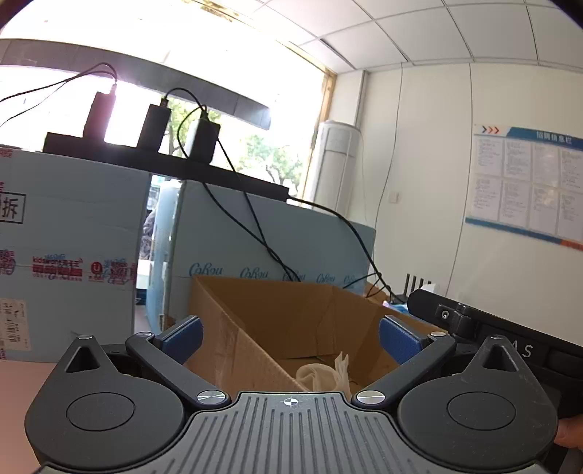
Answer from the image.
Depth of point (384, 208) from the viewer?
Roughly 6.9 ft from the viewpoint.
Which object, point (247, 167) or point (408, 120), has more distance to the camera?
Point (247, 167), by depth.
How far is point (158, 146) from me, looking through this camera?
Maybe 1.1 ft.
Tell me if point (365, 33) is beyond 2 ft from the camera.
Yes.
Which is nearest the camera out of point (320, 90) and point (158, 117)?
Point (158, 117) sits closer.
